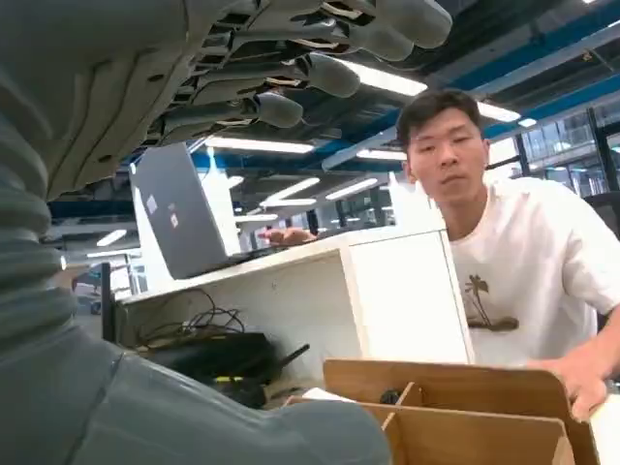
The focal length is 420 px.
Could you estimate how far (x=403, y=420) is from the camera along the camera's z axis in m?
0.245

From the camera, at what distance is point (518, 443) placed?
193 mm

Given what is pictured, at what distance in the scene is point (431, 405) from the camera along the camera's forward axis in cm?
26.2

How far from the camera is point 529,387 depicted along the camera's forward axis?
210mm

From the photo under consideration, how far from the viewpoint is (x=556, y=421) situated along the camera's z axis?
0.179m

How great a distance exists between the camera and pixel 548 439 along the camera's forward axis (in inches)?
7.16
